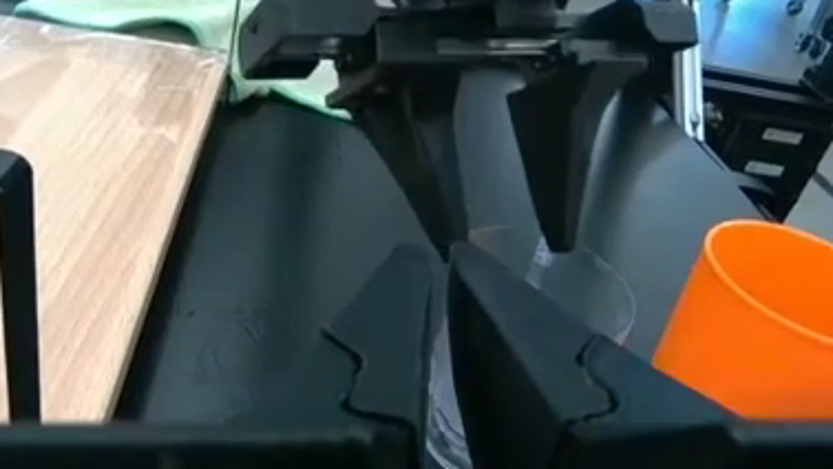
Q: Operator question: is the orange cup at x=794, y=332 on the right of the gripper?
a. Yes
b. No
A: a
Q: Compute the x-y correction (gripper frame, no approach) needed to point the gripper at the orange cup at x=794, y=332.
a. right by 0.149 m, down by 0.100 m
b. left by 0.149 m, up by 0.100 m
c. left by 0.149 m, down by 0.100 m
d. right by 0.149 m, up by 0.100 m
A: a
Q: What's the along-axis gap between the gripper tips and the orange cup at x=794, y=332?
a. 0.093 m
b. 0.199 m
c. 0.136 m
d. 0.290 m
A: c
